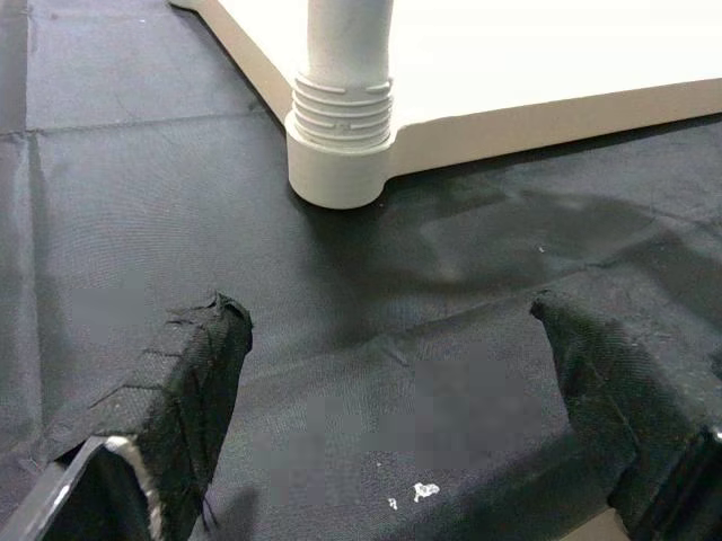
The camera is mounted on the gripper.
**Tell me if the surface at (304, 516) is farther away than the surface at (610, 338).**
yep

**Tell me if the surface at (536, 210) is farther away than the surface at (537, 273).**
yep

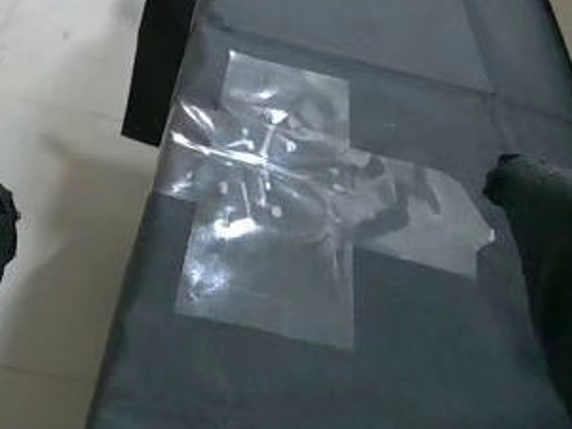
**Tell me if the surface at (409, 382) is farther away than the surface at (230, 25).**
nope

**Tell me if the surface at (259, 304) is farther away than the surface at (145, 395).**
yep

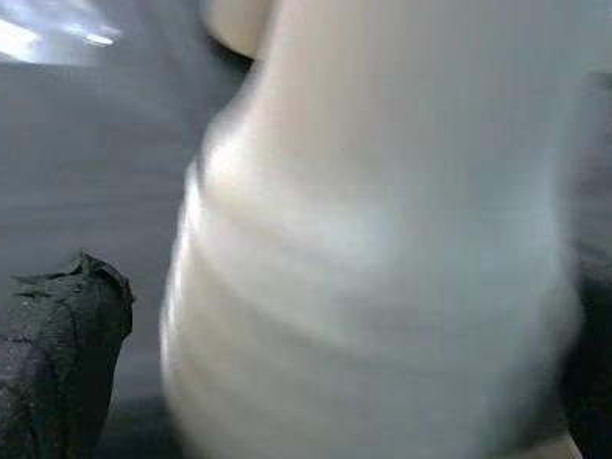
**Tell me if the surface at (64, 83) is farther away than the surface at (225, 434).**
yep

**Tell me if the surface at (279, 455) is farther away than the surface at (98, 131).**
nope

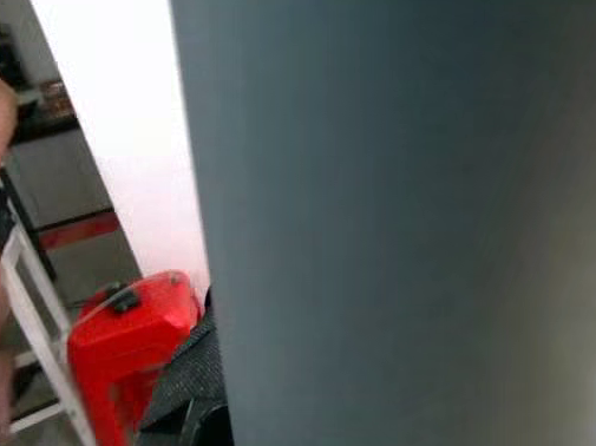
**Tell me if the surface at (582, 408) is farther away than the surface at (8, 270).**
nope

